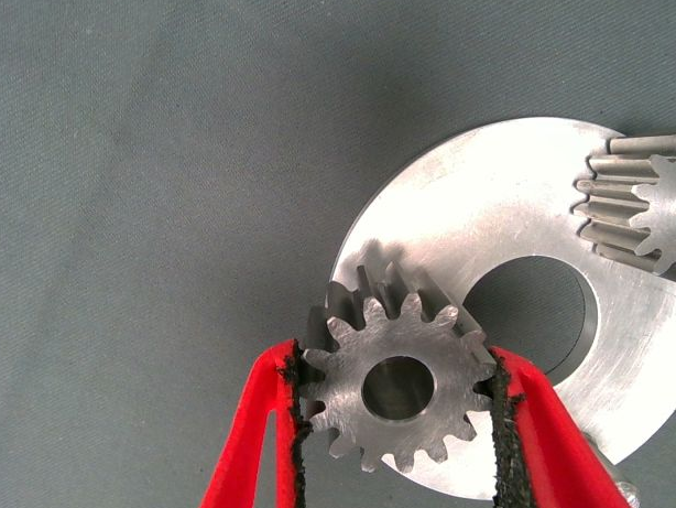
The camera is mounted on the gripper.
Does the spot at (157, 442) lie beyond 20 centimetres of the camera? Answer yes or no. no
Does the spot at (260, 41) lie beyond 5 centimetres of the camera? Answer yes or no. yes
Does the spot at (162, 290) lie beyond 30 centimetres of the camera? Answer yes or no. no
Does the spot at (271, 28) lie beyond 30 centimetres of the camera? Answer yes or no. no
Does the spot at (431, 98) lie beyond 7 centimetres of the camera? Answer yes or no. yes
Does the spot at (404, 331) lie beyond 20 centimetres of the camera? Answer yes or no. no
